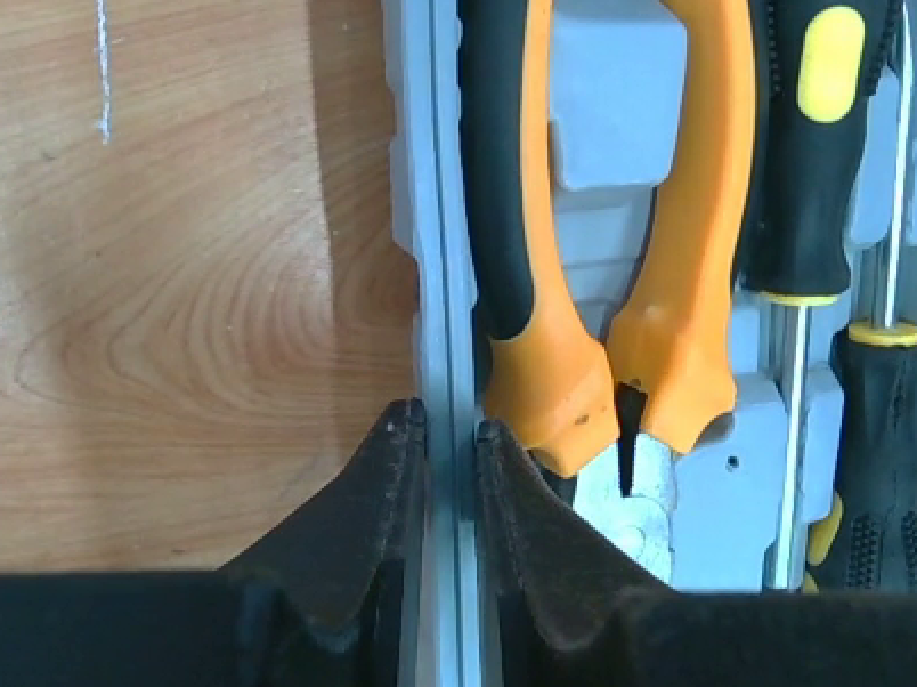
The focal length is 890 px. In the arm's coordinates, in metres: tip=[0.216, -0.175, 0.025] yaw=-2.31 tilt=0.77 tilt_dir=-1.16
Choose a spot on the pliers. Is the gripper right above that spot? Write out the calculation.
Pliers: at (573, 395)
Spot straight below the gripper: (417, 407)
Error right in the picture ≈ 0.019 m
Error up in the picture ≈ 0.008 m
Picture right, in the arm's axes = (cos(yaw), sin(yaw)) = (cos(-2.31), sin(-2.31)) = (-0.674, -0.739)
Picture up, in the arm's axes = (-sin(yaw), cos(yaw)) = (0.739, -0.674)
Move = error right × picture right + error up × picture up = 0.019 × (-0.674, -0.739) + 0.008 × (0.739, -0.674) = (-0.007, -0.019) m
New position = tip + move = (0.216, -0.175) + (-0.007, -0.019) = (0.209, -0.194) m
Distance to move = √((-0.007)² + (-0.019)²) = 0.02025 m
Lined up (within 0.02 m)? 0.02025 ≥ 0.02, so no
